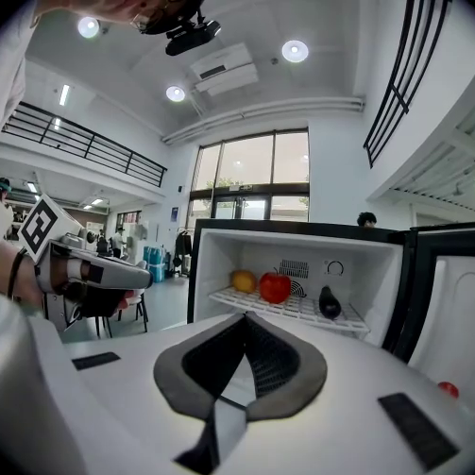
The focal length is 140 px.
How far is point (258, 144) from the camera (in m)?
3.333
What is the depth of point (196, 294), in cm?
30.3
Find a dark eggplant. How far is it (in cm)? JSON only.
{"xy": [330, 308], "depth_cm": 23.7}
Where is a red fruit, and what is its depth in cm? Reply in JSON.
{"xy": [276, 286], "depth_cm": 30.7}
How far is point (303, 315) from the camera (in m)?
0.249
